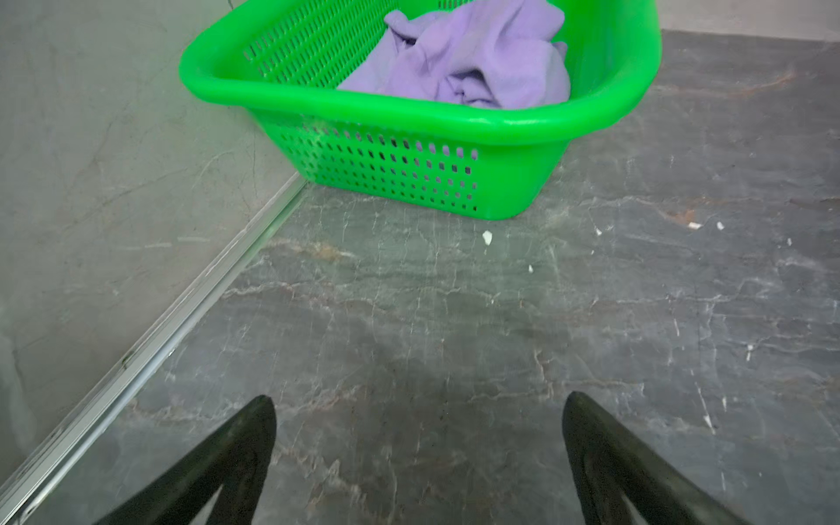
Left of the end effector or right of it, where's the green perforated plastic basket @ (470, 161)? Right.
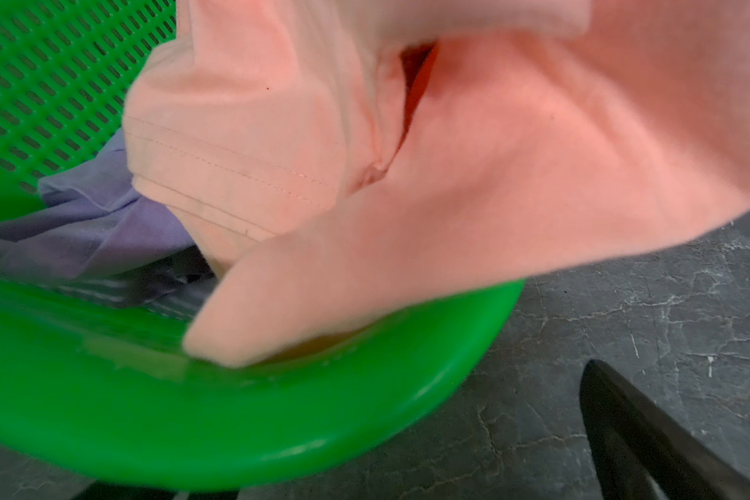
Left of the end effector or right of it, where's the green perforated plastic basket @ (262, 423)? Left.
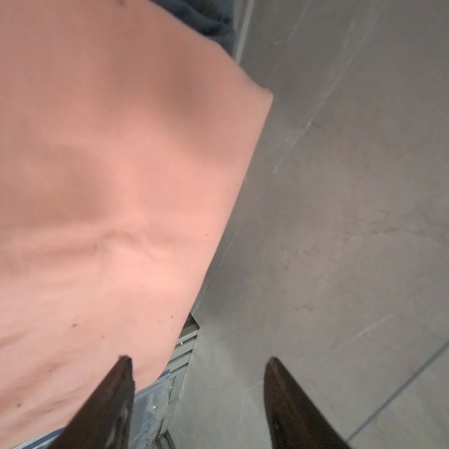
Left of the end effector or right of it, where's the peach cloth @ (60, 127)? Left.
